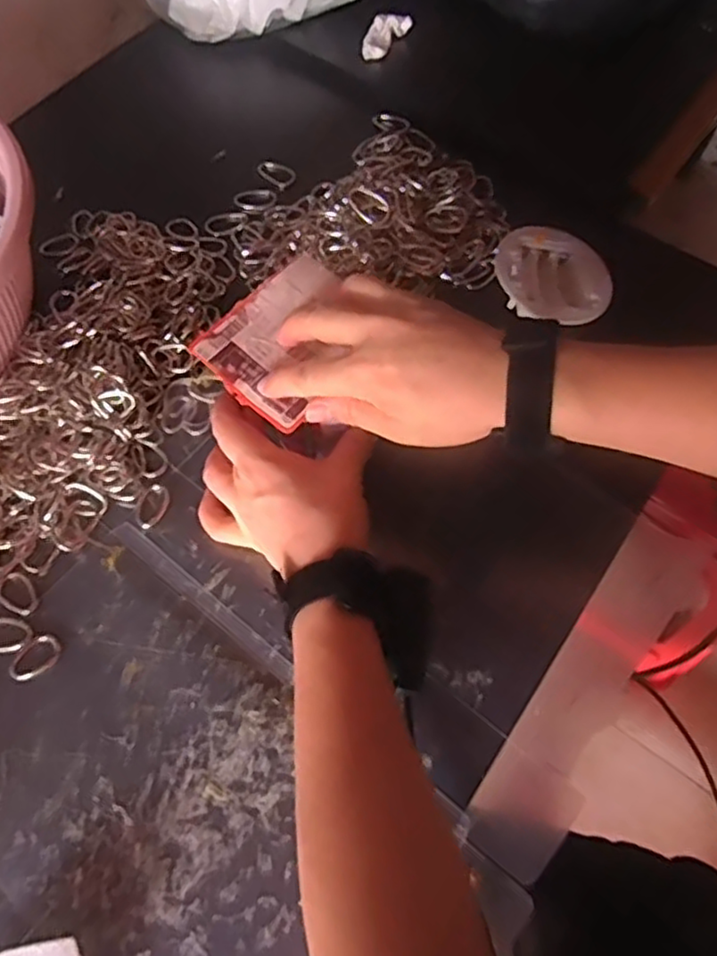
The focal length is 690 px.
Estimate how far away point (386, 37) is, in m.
0.612
